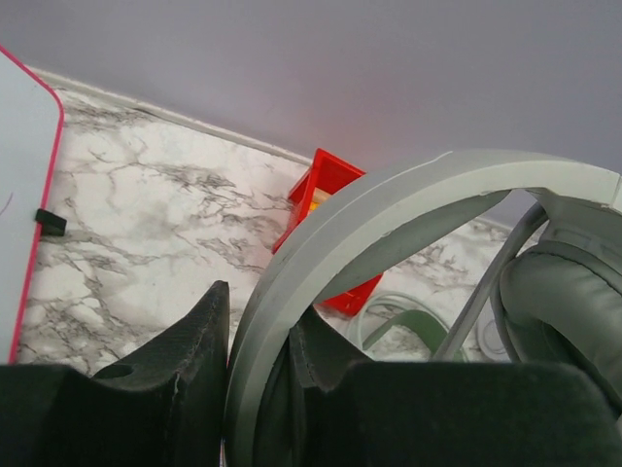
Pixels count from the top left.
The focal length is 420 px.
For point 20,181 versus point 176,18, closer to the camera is point 20,181.
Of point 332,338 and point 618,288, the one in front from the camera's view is point 332,338.
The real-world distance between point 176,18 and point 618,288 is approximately 18.5 in.
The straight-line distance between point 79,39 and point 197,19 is 5.9 in.
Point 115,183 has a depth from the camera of 19.1 in.
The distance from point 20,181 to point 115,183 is 4.4 in.
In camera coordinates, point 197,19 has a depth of 17.8 in.
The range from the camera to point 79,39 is 18.6 in.
